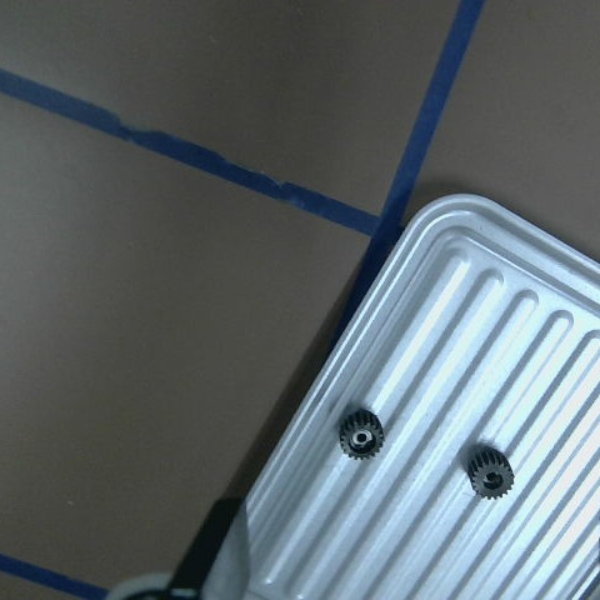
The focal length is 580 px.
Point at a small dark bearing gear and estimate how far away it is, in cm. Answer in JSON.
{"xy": [359, 430], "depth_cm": 27.6}
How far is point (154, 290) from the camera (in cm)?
26.7
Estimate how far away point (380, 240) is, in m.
0.263
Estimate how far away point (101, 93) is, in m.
0.248
